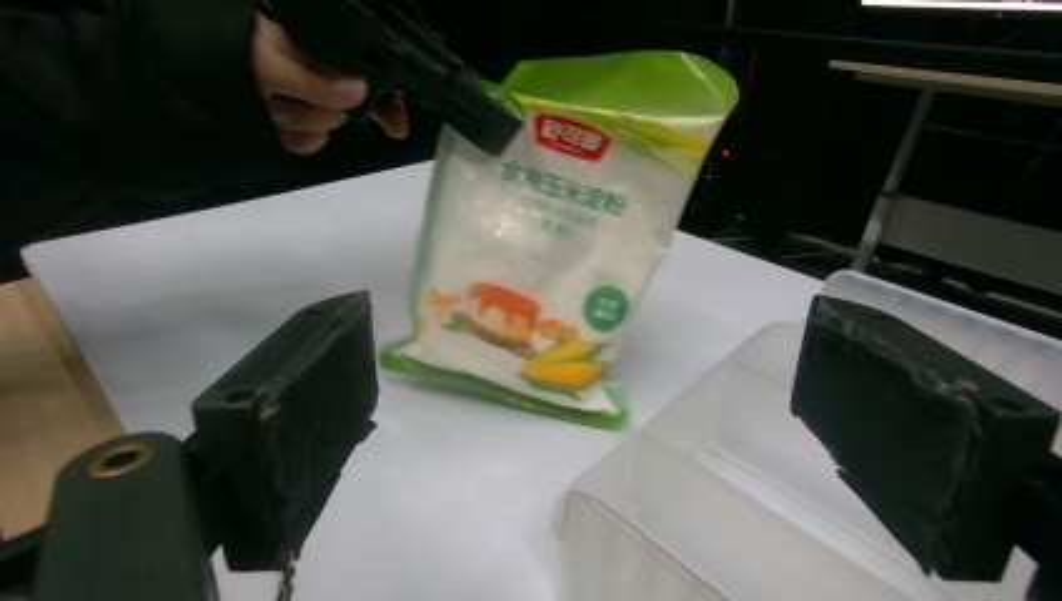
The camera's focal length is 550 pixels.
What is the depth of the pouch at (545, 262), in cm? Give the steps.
Actual span ≈ 19.6 cm
Endpoints: (505, 400), (606, 57)
Span in the image = √((606 − 505)² + (400 − 57)²) = 358 px
Depth = focal length × actual span ÷ span in the image = 550 × 19.6 ÷ 358 = 30.1 cm
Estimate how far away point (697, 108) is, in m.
0.268
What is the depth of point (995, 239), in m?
1.393
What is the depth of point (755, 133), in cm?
209.9
